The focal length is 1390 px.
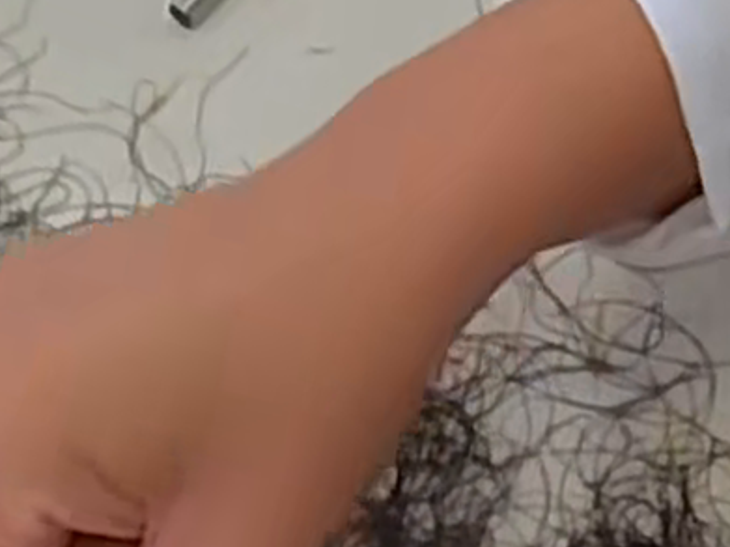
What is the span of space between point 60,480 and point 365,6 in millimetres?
260

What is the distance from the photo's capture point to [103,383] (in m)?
0.234

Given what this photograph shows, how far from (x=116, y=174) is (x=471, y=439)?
0.136 m

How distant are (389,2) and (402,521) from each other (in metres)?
0.179

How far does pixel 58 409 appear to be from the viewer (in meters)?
0.230

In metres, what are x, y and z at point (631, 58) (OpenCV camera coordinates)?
(0.054, -0.043, 0.275)

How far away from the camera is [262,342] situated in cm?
24.5

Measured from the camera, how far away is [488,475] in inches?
14.42

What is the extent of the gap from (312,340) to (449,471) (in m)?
0.130

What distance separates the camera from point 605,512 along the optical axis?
35.5cm

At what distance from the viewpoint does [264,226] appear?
25.9 cm

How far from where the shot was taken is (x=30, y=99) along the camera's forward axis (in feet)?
1.447

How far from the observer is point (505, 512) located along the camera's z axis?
360mm

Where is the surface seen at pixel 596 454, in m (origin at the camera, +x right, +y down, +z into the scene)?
(0.061, 0.048, 0.364)

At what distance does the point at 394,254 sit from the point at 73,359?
5.9cm

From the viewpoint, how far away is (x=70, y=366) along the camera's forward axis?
0.765ft

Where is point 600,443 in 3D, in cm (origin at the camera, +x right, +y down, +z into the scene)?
(6.2, 4.5, 36.5)
